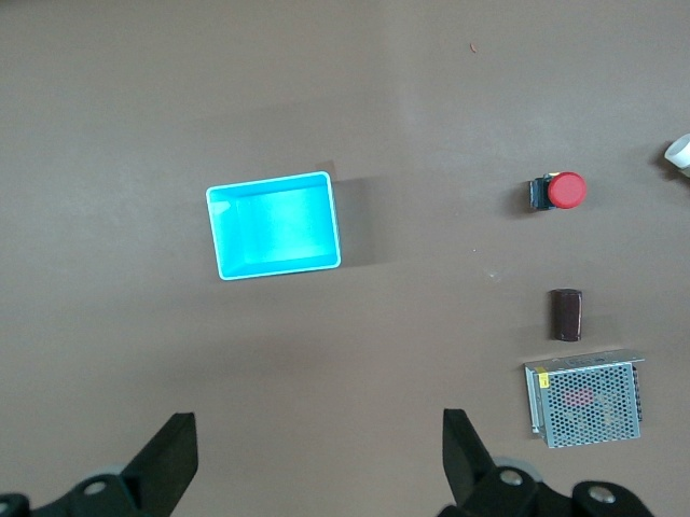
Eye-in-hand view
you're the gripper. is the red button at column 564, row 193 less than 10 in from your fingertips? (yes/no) no
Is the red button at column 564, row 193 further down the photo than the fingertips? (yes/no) no
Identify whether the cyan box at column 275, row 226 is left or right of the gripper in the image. left
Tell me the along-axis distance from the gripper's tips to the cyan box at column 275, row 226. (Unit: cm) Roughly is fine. 39 cm
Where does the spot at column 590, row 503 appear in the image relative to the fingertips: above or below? below
